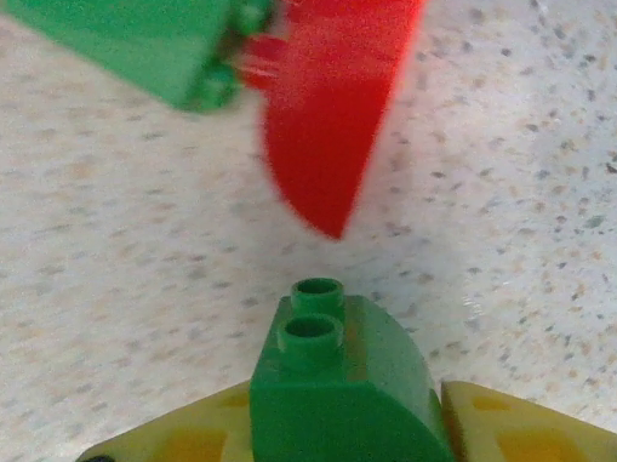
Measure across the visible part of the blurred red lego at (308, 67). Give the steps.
Physical size ≈ 2.5 cm
Edge pixels: (249, 48), (393, 96)
Size in the image = sqrt((393 - 249)^2 + (96 - 48)^2) = 152 px
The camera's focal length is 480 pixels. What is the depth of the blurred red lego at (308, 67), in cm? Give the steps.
Depth = focal length * physical size / size in the image = 480 * 2.5 / 152 = 7.9 cm
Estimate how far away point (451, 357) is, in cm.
11.5
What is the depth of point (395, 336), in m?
0.08
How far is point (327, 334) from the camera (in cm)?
6.6
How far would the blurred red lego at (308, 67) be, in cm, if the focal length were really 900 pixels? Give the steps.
Depth = focal length * physical size / size in the image = 900 * 2.5 / 152 = 14.8 cm
